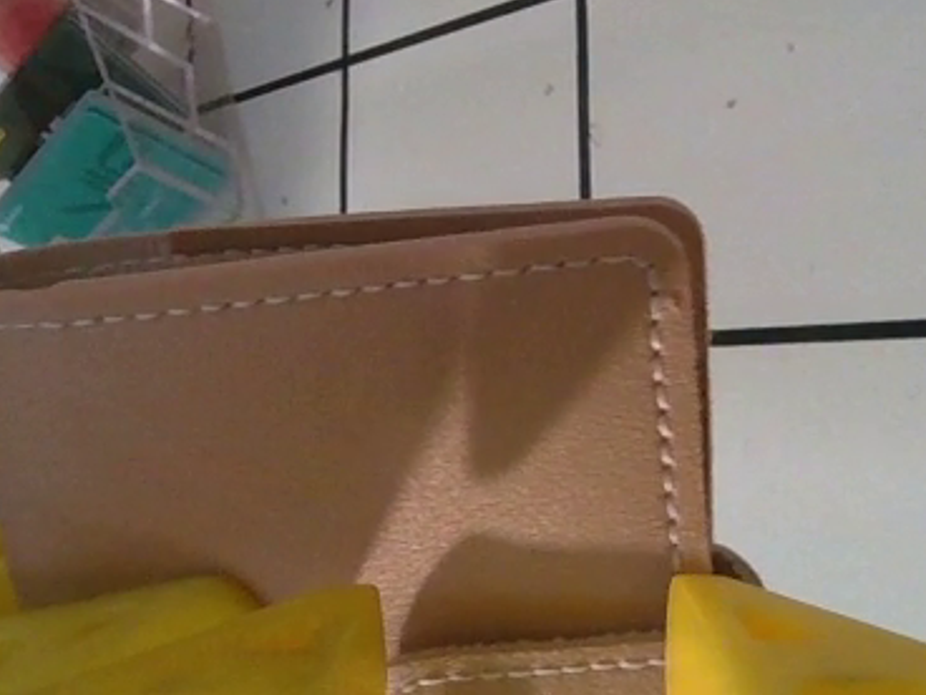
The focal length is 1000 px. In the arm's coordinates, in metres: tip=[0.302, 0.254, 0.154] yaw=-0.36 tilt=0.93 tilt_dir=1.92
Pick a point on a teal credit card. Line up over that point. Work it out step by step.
Teal credit card: at (111, 175)
Going straight down, the gripper lands at: (553, 627)
Gap right in the image ≈ -0.266 m
Gap up in the image ≈ 0.118 m
Image right, in the arm's axes = (cos(yaw), sin(yaw)) = (cos(-0.36), sin(-0.36)) = (0.936, -0.352)
Image up, in the arm's axes = (-sin(yaw), cos(yaw)) = (0.352, 0.936)
Move = gap right · image right + gap up · image up = -0.266 · (0.936, -0.352) + 0.118 · (0.352, 0.936) = (-0.207, 0.204) m
Goal = tip + move = (0.302, 0.254) + (-0.207, 0.204) = (0.095, 0.458) m
Distance to move = √((-0.207)² + 0.204²) = 0.291 m
Lined up before the move (within 0.02 m)? 0.291 ≥ 0.02, so no
